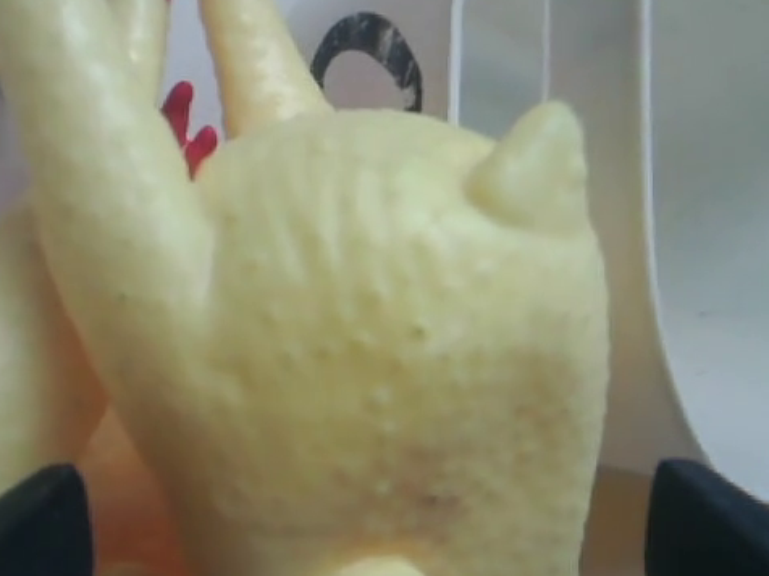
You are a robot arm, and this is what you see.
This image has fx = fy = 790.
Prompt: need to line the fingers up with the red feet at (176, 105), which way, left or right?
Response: I'm going with left.

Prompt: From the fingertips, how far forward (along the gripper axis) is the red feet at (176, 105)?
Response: I'd say 13 cm.

